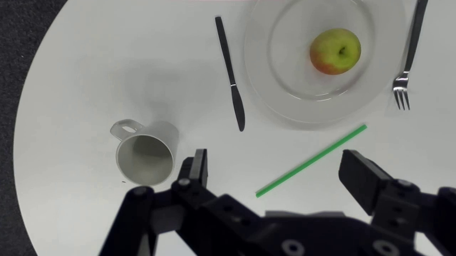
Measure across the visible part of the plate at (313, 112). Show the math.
Actual size ~ 25.4 cm
Edge pixels: (244, 63), (400, 63)
Size in the image = 400 - 244 = 156 px
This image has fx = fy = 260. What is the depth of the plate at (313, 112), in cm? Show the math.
Distance = focal length * actual size / size in the image = 260 * 25.4 / 156 = 42.3 cm
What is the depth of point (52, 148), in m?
0.484
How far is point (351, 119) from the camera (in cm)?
46.9
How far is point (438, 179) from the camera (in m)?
0.510
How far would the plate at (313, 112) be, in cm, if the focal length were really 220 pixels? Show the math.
Distance = focal length * actual size / size in the image = 220 * 25.4 / 156 = 35.8 cm
